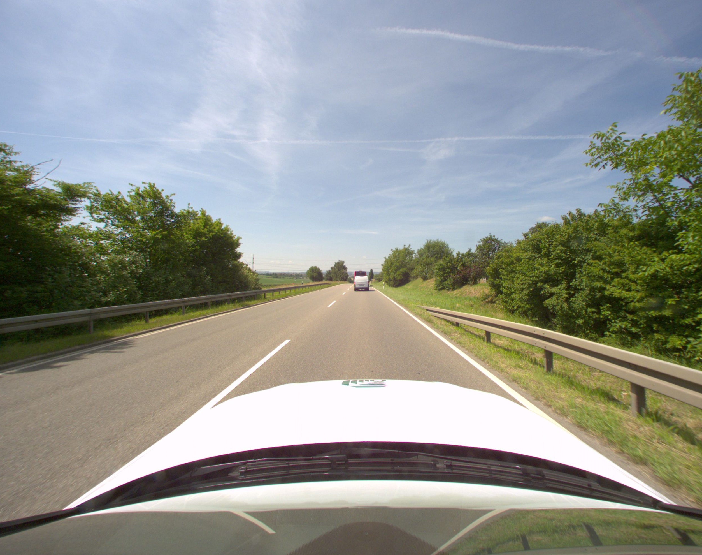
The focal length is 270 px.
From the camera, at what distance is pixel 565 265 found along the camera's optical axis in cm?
880

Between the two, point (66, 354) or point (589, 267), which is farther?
point (589, 267)

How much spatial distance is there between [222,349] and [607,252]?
993 cm

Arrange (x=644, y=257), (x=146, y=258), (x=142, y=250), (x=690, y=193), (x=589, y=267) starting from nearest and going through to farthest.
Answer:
(x=690, y=193), (x=644, y=257), (x=589, y=267), (x=146, y=258), (x=142, y=250)

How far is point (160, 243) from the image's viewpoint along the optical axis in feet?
48.1

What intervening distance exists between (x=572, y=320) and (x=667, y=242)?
2845 mm

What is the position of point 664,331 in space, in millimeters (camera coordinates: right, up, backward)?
(7198, -1221, -5983)

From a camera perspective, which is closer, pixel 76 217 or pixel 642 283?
pixel 642 283

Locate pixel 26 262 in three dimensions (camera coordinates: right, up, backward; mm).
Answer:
(-10136, 468, -8874)

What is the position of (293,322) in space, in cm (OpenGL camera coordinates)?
(-199, -155, -951)

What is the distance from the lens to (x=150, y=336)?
25.0 feet

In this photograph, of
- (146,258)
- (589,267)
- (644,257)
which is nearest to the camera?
(644,257)

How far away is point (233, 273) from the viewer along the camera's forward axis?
22.2 metres

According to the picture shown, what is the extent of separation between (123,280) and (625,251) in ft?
56.7

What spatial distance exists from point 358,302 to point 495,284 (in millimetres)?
8070

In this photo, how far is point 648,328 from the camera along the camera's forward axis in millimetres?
6829

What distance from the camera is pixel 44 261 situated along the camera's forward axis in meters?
9.17

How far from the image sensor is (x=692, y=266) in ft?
16.2

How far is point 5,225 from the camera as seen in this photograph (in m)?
8.86

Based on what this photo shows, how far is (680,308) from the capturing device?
5.76 m

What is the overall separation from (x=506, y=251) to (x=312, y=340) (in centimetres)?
1114

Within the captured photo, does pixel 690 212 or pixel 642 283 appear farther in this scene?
pixel 642 283

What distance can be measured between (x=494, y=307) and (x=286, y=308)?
35.4ft
